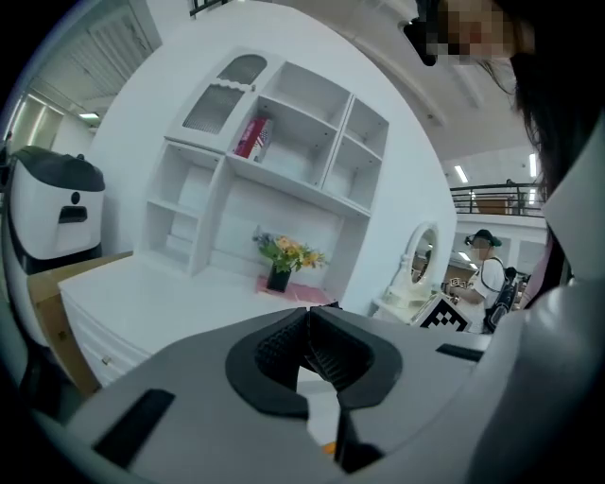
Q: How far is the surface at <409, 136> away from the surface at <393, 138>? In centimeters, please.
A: They're about 30.5cm apart.
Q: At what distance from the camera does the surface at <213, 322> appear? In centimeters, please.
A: It's 32.5cm away.
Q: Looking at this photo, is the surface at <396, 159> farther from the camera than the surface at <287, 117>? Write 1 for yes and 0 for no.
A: 1
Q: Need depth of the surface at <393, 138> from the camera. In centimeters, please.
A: 95.4cm from the camera.
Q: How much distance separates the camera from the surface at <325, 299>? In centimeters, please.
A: The depth is 75.9cm.
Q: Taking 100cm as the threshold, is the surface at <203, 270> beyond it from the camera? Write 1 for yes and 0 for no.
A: 0
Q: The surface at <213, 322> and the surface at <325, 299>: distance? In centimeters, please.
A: About 58.1cm apart.
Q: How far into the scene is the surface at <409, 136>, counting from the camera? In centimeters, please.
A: 102.2cm.
